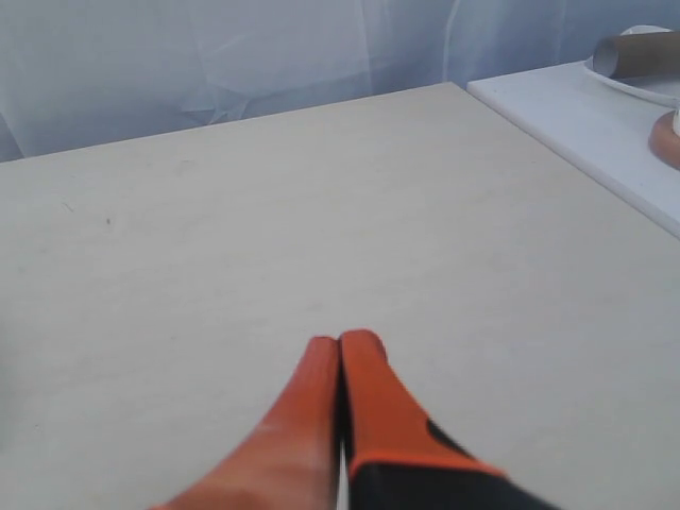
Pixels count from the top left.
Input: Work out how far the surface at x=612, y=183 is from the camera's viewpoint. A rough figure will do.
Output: Depth: 47 cm.
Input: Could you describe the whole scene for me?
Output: A mostly bare, pale tabletop fills the view, with orange-red gripper fingers reaching in from the bottom. At the upper right, a white surface holds a brown cylinder on a white dish and part of a round reddish-brown item. A pale bluish-grey sheet-like backdrop runs along the far edge.
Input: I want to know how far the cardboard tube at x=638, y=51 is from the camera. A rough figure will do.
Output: Somewhere near 61 cm.
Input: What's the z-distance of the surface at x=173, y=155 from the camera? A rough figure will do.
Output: It's roughly 58 cm from the lens.
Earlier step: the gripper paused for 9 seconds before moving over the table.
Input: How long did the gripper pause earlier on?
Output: 9 seconds
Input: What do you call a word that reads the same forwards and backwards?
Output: It's called a palindrome, and "level" is an example.
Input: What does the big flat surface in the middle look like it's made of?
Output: Pale wood or wood-look board
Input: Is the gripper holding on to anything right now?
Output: No, its orange-red fingers don't appear to be holding anything.
